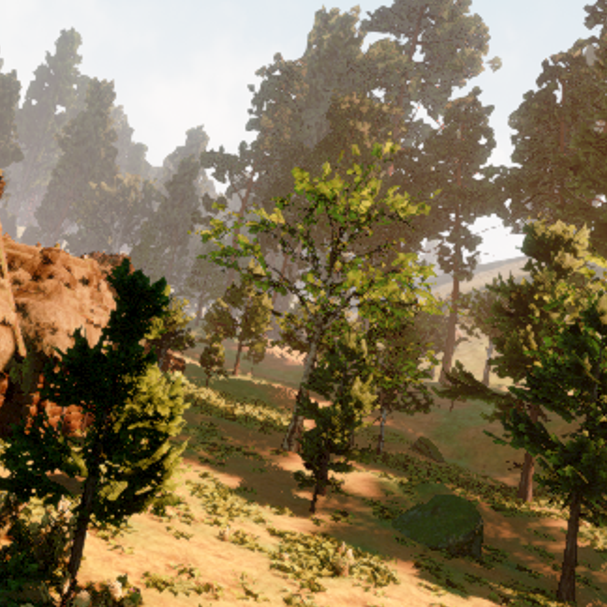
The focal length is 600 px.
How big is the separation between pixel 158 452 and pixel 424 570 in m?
11.1

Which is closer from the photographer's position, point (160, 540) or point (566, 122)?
point (160, 540)

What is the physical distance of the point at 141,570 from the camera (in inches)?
516

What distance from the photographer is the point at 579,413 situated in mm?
19992

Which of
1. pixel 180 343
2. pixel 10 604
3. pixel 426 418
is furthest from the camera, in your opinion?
pixel 426 418

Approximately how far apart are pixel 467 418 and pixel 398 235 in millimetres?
21576

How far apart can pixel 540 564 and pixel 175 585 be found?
46.6ft

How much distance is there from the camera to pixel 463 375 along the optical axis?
34.0 metres

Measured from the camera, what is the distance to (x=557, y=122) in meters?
57.7

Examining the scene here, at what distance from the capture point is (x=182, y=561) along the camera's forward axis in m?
14.3

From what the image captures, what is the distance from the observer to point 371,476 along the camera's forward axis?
27.1m

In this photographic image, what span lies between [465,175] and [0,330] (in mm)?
55364

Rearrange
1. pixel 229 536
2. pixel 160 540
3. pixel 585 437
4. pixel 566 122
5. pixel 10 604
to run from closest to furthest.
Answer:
pixel 10 604 → pixel 160 540 → pixel 229 536 → pixel 585 437 → pixel 566 122

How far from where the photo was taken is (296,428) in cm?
2880

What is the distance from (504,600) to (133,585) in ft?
34.0

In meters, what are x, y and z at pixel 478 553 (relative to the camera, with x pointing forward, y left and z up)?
(21.61, -5.35, -7.98)

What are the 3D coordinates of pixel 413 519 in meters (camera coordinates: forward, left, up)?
(22.46, -3.47, -7.34)

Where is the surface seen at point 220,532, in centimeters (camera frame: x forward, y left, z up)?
(1642, 238, -606)

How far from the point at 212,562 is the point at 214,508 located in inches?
153

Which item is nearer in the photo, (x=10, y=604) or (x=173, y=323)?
(x=10, y=604)

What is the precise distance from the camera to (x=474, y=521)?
22.1 m

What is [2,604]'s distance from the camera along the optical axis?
10.1m

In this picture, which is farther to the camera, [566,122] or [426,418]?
[566,122]
